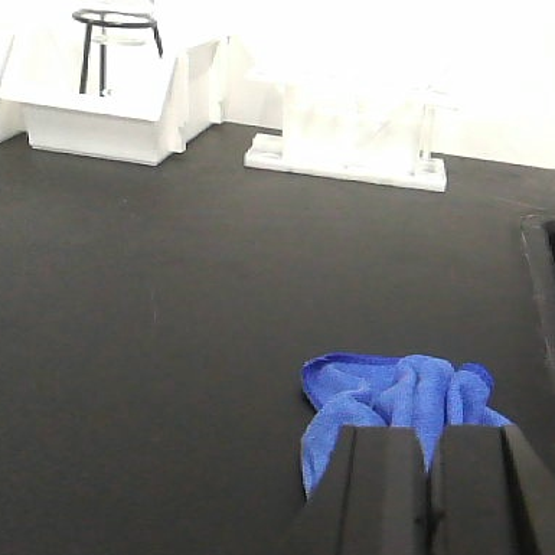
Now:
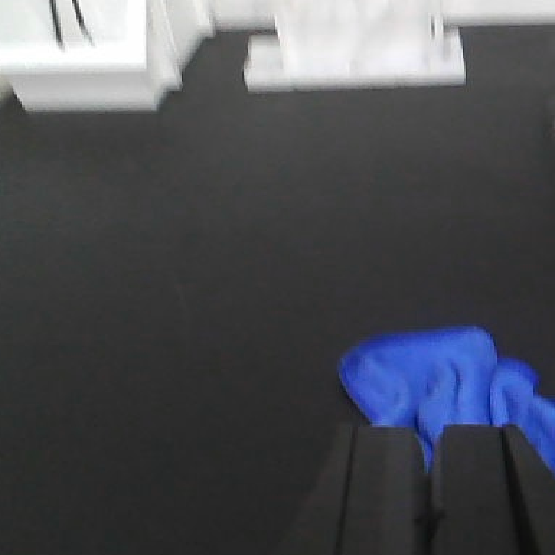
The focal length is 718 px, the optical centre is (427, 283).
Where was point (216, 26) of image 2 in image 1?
[224, 118]
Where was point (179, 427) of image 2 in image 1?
[130, 398]
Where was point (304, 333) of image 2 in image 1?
[269, 344]
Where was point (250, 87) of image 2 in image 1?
[248, 162]
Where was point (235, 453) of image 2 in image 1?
[184, 426]
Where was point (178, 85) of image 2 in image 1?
[181, 150]
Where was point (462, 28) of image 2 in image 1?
[446, 155]
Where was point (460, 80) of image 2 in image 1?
[441, 189]
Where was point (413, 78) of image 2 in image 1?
[398, 182]
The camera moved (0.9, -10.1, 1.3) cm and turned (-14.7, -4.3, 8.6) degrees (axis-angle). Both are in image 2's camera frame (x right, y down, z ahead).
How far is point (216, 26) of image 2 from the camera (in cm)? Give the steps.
Same point in image 1: (224, 118)
Lens distortion: small
Corrected for the turn = (224, 118) rotated by (14.7, 4.3, -8.6) degrees = (227, -54)
Disparity in y = -54 - 26 = -80 px
Pixels from centre = -54 - 283 = -337 px
Depth = (focal length * move down - pixels from centre * move ahead) / disparity = (718 * (-10.1) - (-337) * 1.3) / (-80) = (-7251.8 - (-438.1)) / (-80) = -6813.7 / (-80) = 85.2 cm
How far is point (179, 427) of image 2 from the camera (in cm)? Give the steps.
Same point in image 1: (130, 398)
Lens distortion: small
Corrected for the turn = (130, 398) rotated by (14.7, 4.3, -8.6) degrees = (201, 250)
Disparity in y = 250 - 427 = -177 px
Pixels from centre = 250 - 283 = -33 px
Depth = (focal length * move down - pixels from centre * move ahead) / disparity = (718 * (-10.1) - (-33) * 1.3) / (-177) = (-7251.8 - (-42.9)) / (-177) = -7208.9 / (-177) = 40.7 cm
